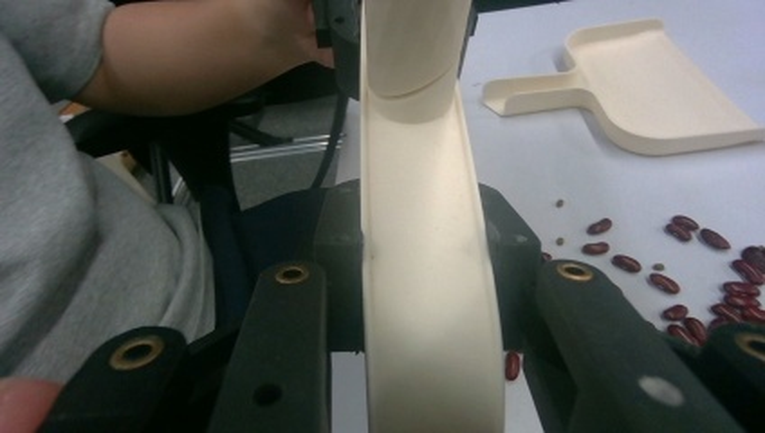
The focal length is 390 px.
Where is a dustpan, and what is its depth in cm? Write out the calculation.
Pixel: (664, 114)
Opposite edges: (490, 109), (707, 80)
Size in the image = sqrt((707 - 490)^2 + (109 - 80)^2) = 219 px
True size: about 17.9 cm
Depth = focal length * true size / size in the image = 390 * 17.9 / 219 = 31.9 cm
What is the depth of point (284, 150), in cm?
143.8
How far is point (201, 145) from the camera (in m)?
0.422
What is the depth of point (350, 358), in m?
0.226
